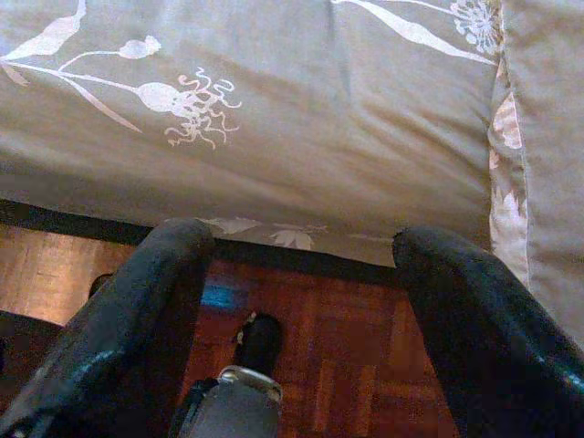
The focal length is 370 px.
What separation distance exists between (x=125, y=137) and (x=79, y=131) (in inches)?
1.29

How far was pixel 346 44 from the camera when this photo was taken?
271 millimetres

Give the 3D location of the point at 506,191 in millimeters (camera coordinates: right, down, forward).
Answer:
(139, -16, 229)

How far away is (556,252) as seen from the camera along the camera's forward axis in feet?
0.66

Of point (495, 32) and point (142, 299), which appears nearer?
point (142, 299)

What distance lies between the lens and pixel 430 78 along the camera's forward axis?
0.894 feet

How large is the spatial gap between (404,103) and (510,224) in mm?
113

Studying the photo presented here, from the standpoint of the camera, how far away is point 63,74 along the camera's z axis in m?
0.25

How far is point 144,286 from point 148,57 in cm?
23.7

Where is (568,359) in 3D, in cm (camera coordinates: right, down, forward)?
(4.3, 2.2, 5.6)

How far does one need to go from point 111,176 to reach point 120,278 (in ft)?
0.84

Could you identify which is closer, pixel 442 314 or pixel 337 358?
pixel 442 314

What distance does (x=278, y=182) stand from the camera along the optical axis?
298 millimetres

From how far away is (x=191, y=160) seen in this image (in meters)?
0.28

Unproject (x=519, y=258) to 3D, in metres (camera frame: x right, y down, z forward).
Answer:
(0.140, 0.026, 0.218)

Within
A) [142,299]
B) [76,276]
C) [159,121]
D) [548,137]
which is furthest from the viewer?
[76,276]

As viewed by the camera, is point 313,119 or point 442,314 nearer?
point 442,314

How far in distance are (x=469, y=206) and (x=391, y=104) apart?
100 millimetres

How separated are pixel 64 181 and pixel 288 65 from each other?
207 mm

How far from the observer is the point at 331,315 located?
68.1 centimetres

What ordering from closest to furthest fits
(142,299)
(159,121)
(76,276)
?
1. (142,299)
2. (159,121)
3. (76,276)

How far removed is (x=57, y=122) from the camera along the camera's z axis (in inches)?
10.29

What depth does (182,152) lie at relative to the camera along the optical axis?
0.28 metres
